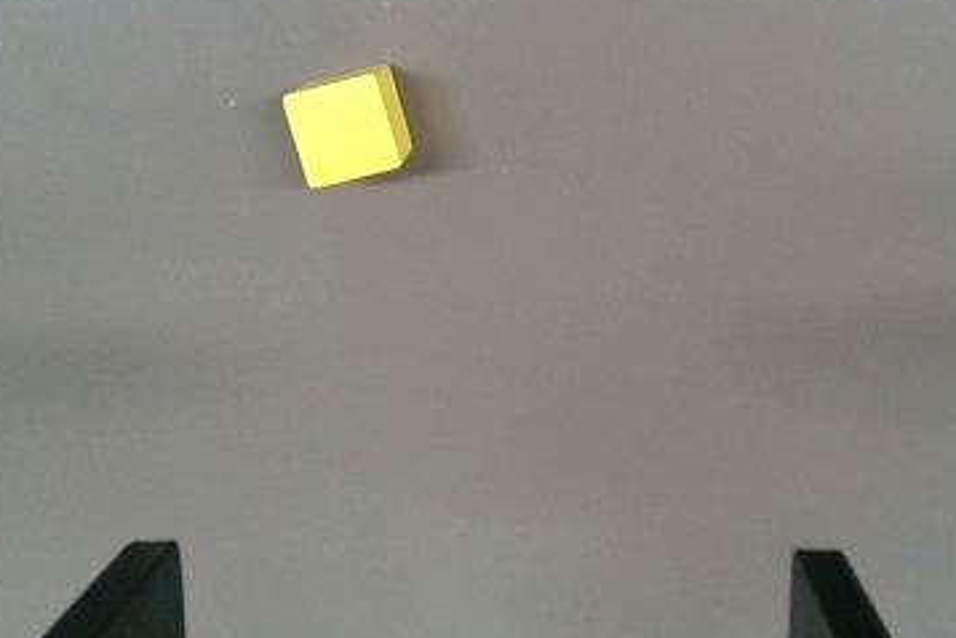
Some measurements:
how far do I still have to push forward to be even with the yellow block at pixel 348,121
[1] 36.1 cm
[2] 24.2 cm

1

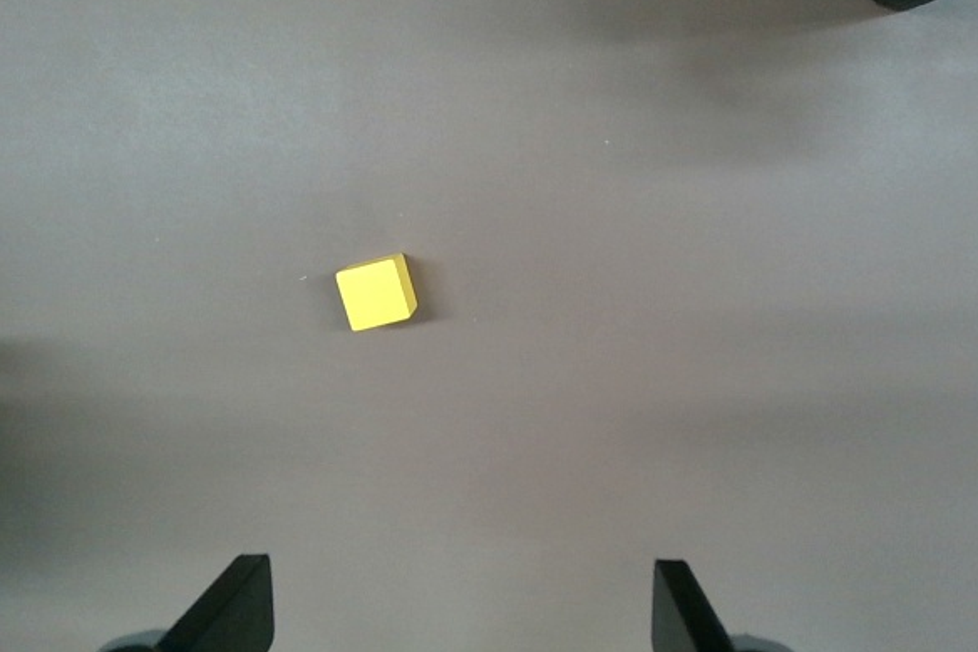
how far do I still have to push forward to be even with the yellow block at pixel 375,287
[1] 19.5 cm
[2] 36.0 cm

2

